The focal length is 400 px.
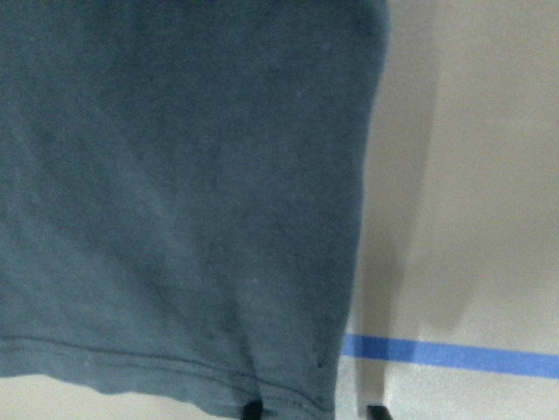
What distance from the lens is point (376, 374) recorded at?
0.14m

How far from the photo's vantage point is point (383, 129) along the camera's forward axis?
0.11 metres

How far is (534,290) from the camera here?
124 millimetres

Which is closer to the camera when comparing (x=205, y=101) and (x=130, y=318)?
(x=205, y=101)

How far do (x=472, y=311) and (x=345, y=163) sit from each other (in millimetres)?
66

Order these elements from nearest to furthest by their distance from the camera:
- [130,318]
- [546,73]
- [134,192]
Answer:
1. [546,73]
2. [134,192]
3. [130,318]

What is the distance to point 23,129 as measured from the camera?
0.12 metres

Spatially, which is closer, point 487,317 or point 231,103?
point 231,103

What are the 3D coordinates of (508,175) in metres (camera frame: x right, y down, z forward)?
(0.063, -0.009, 0.111)

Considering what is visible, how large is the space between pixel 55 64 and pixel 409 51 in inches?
3.75

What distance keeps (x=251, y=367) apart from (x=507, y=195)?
101mm

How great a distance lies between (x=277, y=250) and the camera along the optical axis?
12.3 centimetres

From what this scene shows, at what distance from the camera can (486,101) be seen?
104mm

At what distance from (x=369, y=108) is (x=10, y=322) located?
0.15 meters

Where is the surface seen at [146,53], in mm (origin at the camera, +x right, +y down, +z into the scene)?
(-36, -41, 108)

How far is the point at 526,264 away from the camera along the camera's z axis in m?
0.12

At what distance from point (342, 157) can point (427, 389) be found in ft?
0.30

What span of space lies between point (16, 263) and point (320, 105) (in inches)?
4.68

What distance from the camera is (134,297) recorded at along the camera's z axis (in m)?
0.14

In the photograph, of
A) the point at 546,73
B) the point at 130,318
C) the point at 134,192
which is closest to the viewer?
the point at 546,73

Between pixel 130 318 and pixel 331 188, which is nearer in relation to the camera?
pixel 331 188

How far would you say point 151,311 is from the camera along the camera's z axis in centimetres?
14.1

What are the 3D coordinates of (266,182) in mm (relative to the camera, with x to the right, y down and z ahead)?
(-4, -7, 115)
